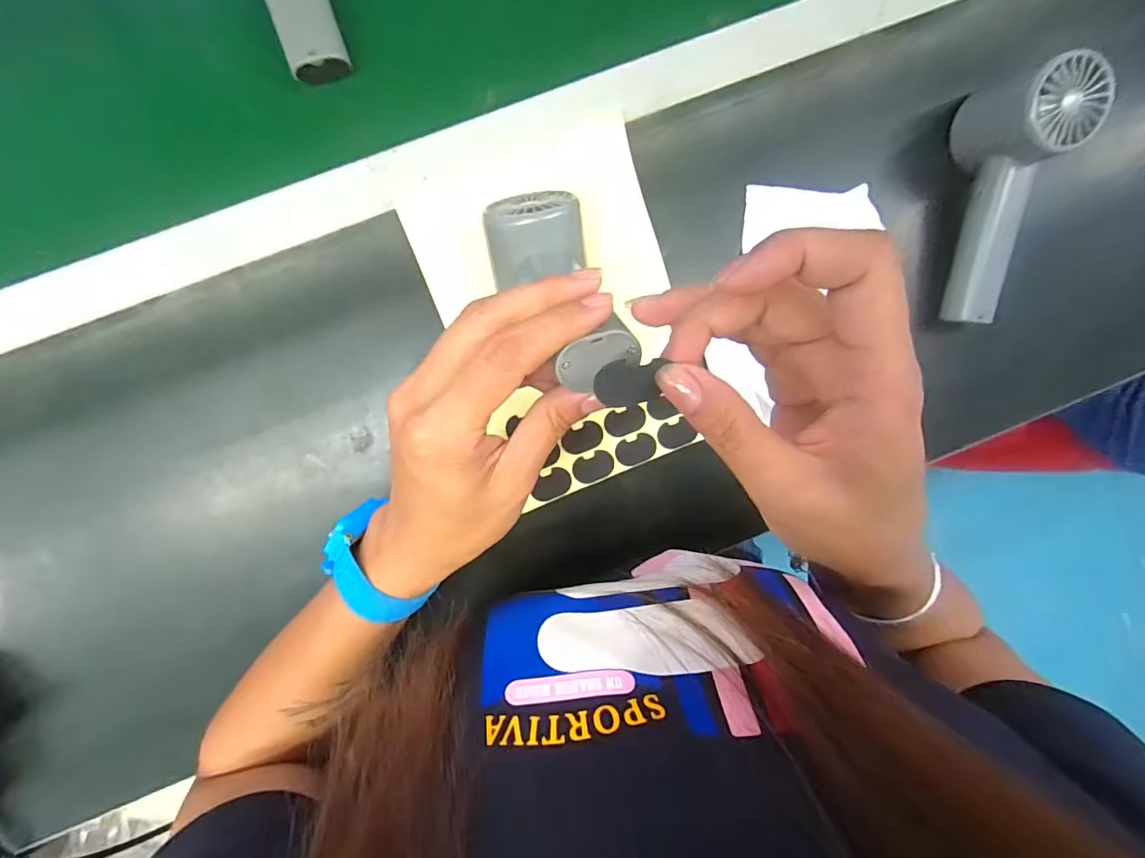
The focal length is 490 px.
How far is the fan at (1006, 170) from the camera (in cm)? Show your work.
Opposite edges: (1095, 50), (941, 321)
Real span ≈ 20.6 cm
Span in the image = √((1095 − 941)² + (321 − 50)²) = 312 px
Distance from the camera = focal length × real span ÷ span in the image = 490 × 20.6 ÷ 312 = 32.4 cm
